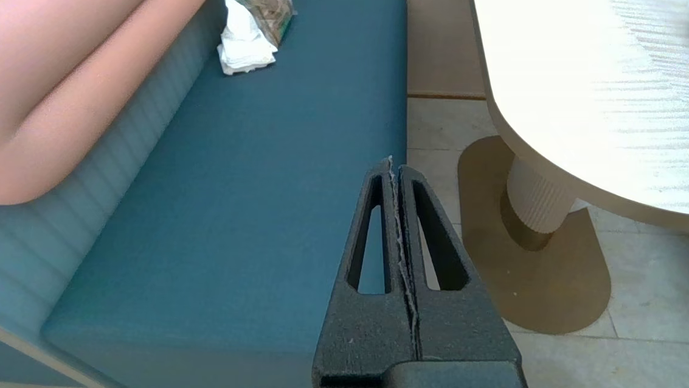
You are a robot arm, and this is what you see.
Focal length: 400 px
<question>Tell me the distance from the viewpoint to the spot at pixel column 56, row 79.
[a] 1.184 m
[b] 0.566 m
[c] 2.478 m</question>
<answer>[b] 0.566 m</answer>
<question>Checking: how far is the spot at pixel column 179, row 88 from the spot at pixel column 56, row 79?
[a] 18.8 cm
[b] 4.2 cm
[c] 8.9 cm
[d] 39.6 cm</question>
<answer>[d] 39.6 cm</answer>
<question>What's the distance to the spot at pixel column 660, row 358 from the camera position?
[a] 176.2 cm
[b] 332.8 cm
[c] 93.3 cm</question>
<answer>[c] 93.3 cm</answer>
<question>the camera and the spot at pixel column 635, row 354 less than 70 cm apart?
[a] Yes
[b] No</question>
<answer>[b] No</answer>
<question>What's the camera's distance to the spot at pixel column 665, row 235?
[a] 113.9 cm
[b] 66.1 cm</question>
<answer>[a] 113.9 cm</answer>
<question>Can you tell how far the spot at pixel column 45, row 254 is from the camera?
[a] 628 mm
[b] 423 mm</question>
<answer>[a] 628 mm</answer>
